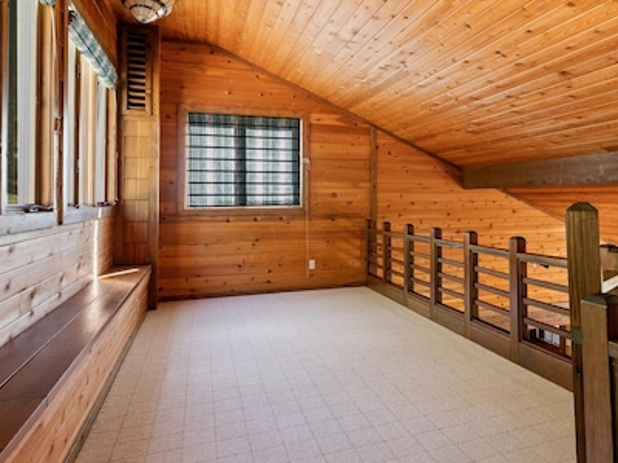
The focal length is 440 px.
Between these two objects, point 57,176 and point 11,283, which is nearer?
point 11,283

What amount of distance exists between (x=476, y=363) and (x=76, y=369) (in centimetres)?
224

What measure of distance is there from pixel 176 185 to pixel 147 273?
1.16 metres

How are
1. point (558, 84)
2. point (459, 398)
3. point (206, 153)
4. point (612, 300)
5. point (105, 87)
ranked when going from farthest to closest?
point (206, 153) → point (105, 87) → point (558, 84) → point (459, 398) → point (612, 300)

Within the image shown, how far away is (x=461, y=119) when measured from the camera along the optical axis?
166 inches

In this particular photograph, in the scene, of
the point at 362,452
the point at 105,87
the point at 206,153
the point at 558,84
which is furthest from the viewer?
the point at 206,153

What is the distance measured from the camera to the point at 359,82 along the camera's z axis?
14.6 feet

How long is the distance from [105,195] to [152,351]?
1.45 metres

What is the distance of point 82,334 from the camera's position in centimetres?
230

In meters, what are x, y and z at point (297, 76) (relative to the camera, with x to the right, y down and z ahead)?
(-0.10, -1.74, 4.99)

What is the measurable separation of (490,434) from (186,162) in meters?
4.20

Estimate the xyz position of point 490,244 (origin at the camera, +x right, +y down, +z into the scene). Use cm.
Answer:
(247, 18, 570)

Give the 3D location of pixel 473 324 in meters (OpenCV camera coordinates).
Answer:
(1.28, 0.72, 3.29)

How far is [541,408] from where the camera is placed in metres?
2.17

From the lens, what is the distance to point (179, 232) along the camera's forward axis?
514 centimetres

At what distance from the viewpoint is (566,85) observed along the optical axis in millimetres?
2881

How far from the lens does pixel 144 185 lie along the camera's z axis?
15.1 ft

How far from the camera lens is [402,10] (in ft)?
9.53

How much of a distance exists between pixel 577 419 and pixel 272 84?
4.87 metres

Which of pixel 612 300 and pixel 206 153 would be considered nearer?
pixel 612 300

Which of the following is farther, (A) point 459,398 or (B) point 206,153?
(B) point 206,153

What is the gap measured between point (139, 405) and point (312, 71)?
3502mm

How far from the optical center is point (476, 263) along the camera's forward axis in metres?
3.38
